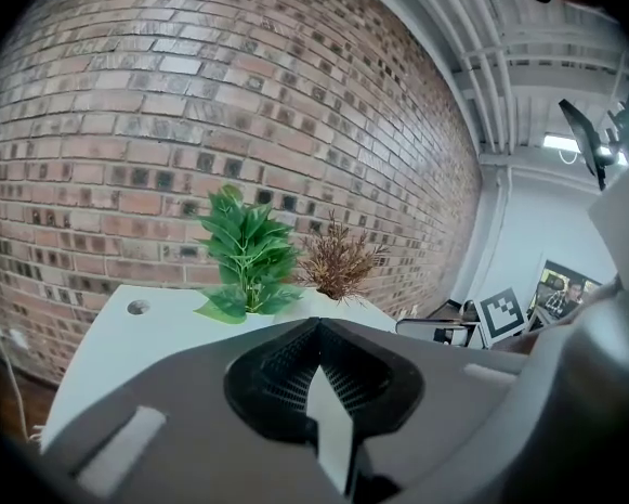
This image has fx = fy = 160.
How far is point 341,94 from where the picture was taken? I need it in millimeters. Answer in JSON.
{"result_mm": 411}
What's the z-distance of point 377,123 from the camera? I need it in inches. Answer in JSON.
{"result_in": 20.4}
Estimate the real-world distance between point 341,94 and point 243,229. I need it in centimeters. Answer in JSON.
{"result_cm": 55.8}
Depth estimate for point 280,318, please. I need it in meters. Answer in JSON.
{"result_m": 0.412}
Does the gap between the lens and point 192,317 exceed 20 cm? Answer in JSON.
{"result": true}
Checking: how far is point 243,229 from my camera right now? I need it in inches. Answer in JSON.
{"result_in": 10.0}
